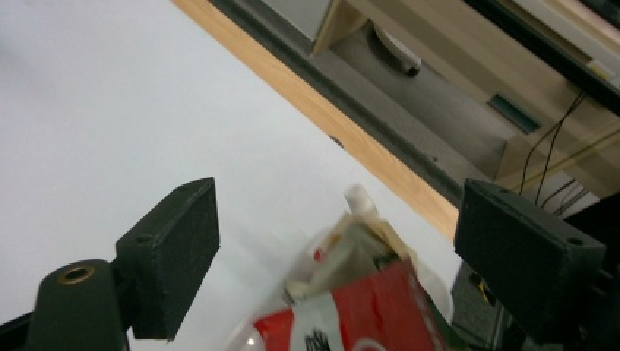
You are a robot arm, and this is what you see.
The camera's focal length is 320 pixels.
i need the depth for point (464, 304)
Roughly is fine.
Approximately 117 centimeters.
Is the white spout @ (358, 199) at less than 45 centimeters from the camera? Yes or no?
Yes.
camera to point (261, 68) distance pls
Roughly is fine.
About 55 centimeters.
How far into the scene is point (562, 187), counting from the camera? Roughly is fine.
About 143 centimeters from the camera.
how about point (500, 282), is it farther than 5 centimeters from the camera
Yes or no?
Yes.
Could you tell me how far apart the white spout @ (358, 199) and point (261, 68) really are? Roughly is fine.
Somewhere around 39 centimeters.
